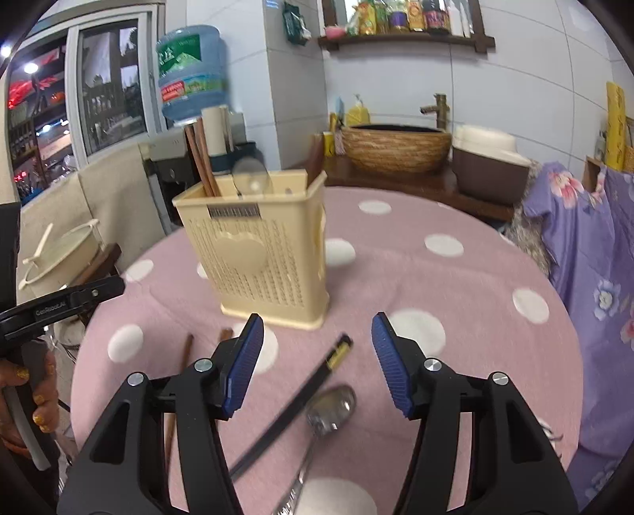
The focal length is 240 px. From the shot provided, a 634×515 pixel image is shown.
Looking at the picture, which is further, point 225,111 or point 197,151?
point 225,111

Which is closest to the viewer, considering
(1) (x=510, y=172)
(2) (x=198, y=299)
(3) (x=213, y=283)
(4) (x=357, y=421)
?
(4) (x=357, y=421)

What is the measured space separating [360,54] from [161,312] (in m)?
1.173

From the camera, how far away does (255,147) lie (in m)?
0.808

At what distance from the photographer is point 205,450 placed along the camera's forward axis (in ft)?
0.132

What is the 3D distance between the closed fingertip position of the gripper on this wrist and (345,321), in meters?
0.145

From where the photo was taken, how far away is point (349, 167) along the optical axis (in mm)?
813

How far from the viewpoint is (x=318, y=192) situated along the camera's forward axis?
7.70 inches

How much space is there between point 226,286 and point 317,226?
0.126 m

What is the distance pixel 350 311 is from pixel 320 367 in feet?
0.273

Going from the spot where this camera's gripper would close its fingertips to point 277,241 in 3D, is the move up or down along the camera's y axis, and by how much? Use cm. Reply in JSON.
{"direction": "up", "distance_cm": 4.8}

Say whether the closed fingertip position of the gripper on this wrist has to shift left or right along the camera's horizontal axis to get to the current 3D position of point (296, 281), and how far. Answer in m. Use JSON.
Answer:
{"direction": "left", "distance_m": 0.021}

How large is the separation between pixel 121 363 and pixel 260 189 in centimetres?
28.4

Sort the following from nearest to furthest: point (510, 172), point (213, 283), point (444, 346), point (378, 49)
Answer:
point (444, 346)
point (213, 283)
point (510, 172)
point (378, 49)

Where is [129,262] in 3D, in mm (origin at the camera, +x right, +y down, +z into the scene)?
(-818, 31, 825)

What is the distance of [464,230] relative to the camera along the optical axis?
407 mm

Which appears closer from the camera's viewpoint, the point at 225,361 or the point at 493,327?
the point at 225,361

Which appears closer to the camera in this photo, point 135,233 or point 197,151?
point 197,151

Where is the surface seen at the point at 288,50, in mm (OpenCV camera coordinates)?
(-116, -793, 691)

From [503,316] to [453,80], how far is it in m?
0.959

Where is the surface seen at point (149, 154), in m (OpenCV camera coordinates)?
(-0.707, -0.424, 0.775)

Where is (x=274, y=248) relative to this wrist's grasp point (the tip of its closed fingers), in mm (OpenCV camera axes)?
(-38, -43, 76)

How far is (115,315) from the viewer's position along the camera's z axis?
0.285m

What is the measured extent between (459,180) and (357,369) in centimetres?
56.6

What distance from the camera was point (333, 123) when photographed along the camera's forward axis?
0.994 metres

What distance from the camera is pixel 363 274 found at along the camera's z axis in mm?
331

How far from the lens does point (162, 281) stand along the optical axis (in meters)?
0.355
